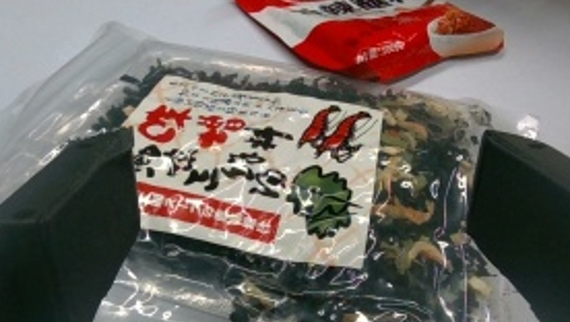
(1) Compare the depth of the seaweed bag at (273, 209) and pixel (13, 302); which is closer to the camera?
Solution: pixel (13, 302)
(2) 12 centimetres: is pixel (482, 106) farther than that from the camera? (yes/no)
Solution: yes
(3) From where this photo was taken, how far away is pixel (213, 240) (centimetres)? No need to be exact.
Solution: approximately 17 centimetres
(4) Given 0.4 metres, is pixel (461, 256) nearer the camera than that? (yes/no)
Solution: yes
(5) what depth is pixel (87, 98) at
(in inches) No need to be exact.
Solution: approximately 9 inches
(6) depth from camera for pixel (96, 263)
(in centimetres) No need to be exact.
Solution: approximately 8 centimetres
